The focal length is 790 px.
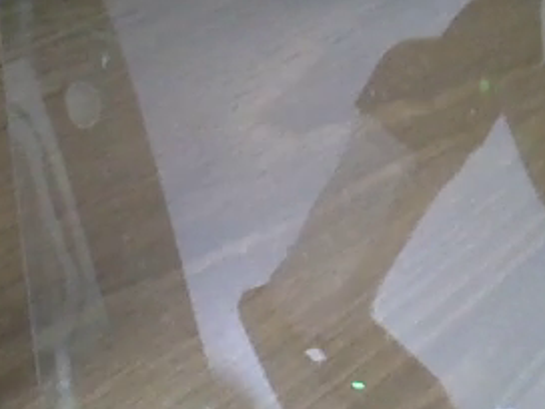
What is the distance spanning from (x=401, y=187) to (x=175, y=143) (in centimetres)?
5.9

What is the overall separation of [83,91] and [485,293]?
0.109 meters

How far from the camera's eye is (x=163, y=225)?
131 mm

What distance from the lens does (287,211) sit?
5.91 inches

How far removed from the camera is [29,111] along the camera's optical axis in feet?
0.386

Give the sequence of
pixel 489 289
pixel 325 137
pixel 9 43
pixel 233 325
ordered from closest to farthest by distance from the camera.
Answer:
1. pixel 9 43
2. pixel 233 325
3. pixel 325 137
4. pixel 489 289

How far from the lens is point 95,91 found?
0.413 ft

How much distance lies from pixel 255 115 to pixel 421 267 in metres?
0.053

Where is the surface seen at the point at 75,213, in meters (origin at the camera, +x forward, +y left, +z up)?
(0.121, 0.031, -0.001)

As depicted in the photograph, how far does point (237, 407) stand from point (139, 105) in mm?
55

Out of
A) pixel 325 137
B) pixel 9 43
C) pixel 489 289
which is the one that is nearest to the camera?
pixel 9 43

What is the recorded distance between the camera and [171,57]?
0.137 metres

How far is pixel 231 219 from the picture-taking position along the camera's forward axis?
0.141 meters

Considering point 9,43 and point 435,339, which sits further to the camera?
point 435,339

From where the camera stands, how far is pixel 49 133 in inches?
4.70

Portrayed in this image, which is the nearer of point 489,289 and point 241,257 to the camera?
point 241,257

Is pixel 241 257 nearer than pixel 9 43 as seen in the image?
No

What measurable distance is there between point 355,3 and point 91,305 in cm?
8.9

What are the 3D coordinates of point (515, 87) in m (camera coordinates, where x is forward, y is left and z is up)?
(0.207, -0.060, 0.029)

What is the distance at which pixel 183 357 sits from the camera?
5.14 inches

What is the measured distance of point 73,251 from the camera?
0.392 feet

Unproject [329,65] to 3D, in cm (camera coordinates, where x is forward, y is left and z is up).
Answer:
(16.3, -1.1, 2.8)

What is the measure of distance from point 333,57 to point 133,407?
0.082 meters
